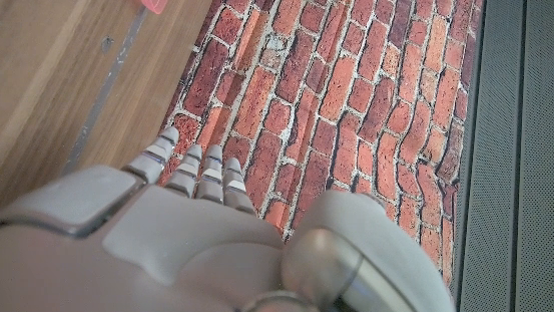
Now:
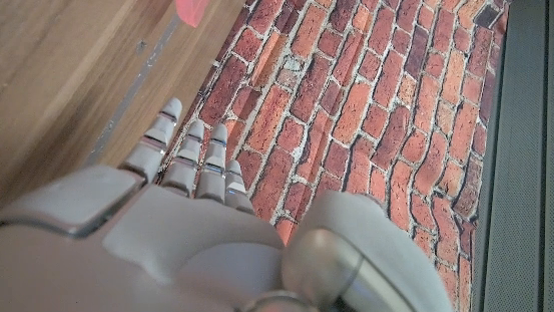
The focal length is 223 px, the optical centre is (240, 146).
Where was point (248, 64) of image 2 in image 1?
[230, 47]
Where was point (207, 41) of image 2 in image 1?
[183, 26]
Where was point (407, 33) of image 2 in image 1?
[390, 1]
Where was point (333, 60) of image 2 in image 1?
[316, 36]
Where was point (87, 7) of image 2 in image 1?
[34, 9]
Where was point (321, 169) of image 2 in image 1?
[309, 148]
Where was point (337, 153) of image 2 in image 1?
[324, 131]
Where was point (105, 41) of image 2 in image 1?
[63, 44]
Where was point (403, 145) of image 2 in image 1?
[388, 117]
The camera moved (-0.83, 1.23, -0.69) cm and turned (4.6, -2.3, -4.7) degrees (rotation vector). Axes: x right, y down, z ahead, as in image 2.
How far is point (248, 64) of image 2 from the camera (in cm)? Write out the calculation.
Same point in image 1: (230, 47)
Lens distortion: small, but non-square pixels can throw off triangulation
Estimated depth ≈ 59.8 cm
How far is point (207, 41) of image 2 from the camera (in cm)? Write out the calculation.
Same point in image 1: (183, 26)
Lens distortion: small, but non-square pixels can throw off triangulation
Estimated depth ≈ 44.5 cm
